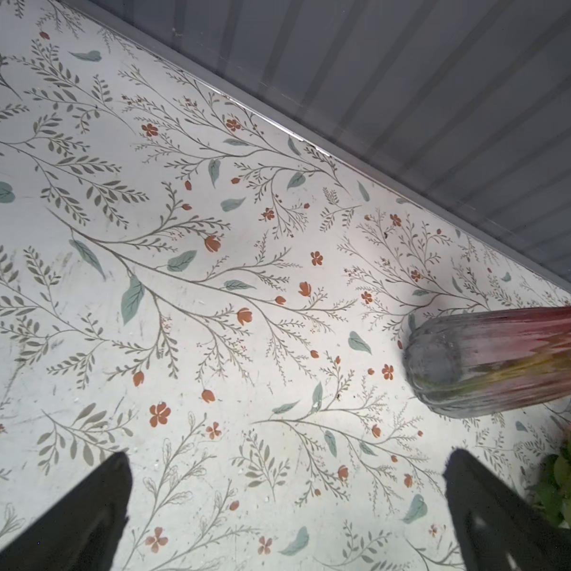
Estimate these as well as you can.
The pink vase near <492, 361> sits 262 mm from the gripper's fingertips.
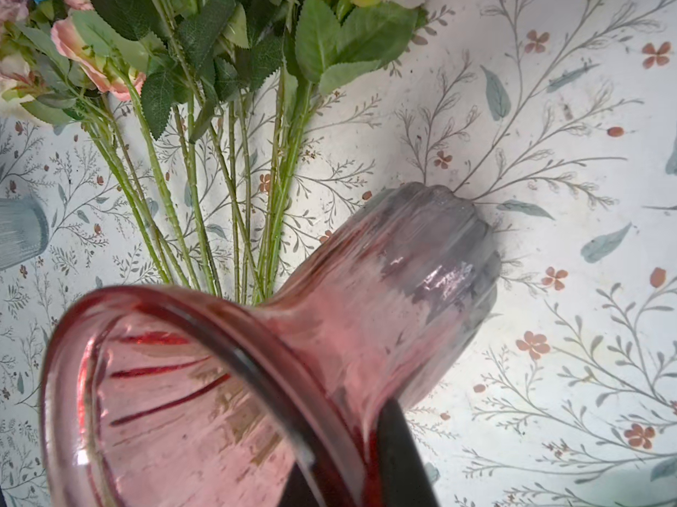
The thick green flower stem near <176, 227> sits 315 mm from the gripper's fingertips.
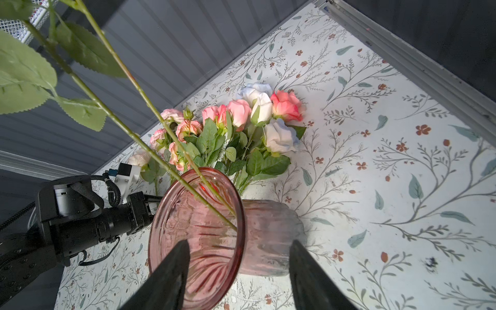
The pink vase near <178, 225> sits 97 mm from the gripper's fingertips.
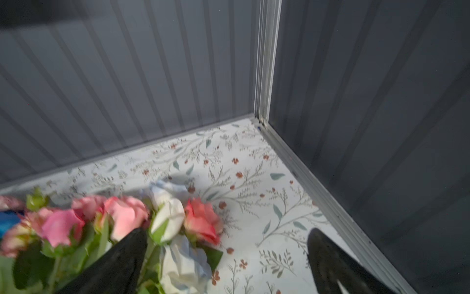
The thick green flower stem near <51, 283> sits 292 mm from the gripper's fingertips.
